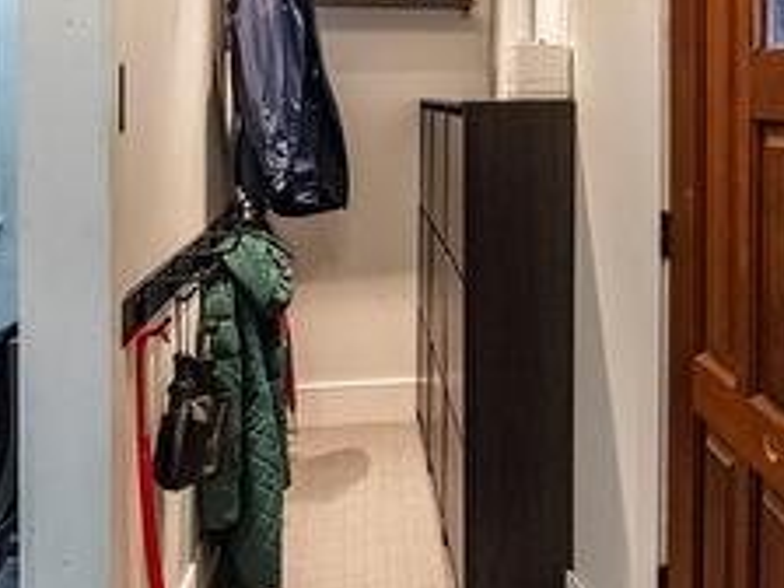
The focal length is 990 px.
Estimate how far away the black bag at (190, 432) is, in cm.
205.3
